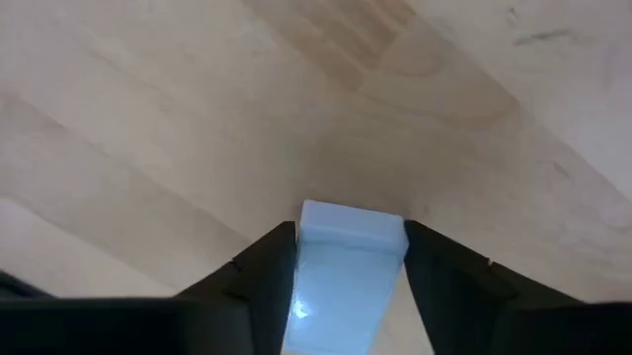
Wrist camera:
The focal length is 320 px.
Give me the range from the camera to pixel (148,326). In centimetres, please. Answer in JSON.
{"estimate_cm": 3.6}

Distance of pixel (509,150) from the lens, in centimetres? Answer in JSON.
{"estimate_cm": 9.4}

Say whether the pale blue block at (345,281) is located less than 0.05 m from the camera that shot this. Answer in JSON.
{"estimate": false}

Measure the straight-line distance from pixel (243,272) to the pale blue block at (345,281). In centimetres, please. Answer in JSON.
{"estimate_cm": 4.2}

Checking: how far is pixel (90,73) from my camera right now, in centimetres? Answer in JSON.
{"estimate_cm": 9.9}

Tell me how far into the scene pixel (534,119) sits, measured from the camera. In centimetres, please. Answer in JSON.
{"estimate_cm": 8.9}

